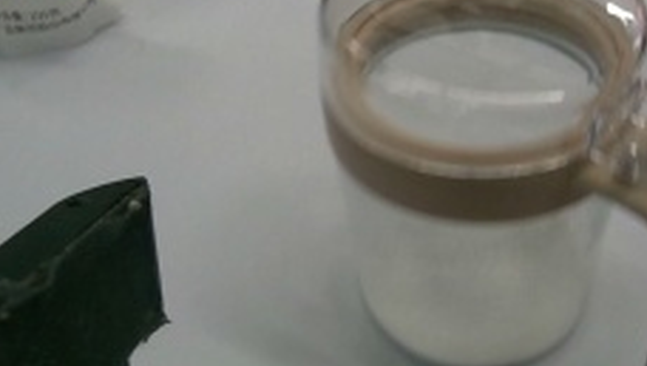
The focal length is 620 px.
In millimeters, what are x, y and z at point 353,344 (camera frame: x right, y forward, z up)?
(10, 206, -53)

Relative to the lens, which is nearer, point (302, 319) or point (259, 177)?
point (302, 319)

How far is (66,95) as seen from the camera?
323 millimetres

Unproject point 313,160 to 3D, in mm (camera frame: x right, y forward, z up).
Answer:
(-3, 267, 10)

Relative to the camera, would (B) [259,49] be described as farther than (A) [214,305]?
Yes

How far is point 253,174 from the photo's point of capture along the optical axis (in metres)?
0.266

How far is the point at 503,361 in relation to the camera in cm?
19.0

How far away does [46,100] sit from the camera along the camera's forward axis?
323mm

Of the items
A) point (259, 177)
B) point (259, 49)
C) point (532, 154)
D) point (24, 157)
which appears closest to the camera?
point (532, 154)

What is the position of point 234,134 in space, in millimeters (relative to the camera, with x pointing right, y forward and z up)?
(-40, 286, 22)

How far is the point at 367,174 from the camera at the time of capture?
144mm

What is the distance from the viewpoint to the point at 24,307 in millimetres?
67

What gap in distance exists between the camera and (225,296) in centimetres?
22.7

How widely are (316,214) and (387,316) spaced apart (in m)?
0.060

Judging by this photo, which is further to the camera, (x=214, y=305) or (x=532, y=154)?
(x=214, y=305)

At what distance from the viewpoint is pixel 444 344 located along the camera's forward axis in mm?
190

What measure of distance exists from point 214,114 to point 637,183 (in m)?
0.215

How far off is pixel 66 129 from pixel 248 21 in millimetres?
111

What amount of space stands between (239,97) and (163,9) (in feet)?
0.342

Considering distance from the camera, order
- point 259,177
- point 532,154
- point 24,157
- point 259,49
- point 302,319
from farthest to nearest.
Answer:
point 259,49, point 24,157, point 259,177, point 302,319, point 532,154

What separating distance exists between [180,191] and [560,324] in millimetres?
160

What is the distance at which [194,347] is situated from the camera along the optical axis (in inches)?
8.46
